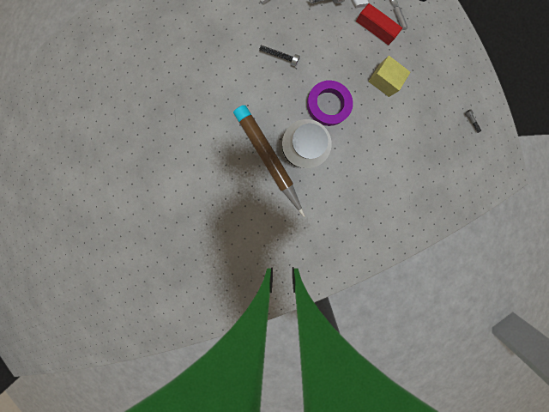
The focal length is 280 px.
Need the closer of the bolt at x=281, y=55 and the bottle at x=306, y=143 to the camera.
the bottle
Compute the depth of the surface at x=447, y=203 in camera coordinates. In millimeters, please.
~326 millimeters
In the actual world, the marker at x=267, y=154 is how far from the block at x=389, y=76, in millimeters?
~170 millimeters
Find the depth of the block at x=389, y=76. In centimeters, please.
~27 centimeters
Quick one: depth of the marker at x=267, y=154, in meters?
~0.31 meters
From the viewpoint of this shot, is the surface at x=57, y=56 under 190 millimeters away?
nope
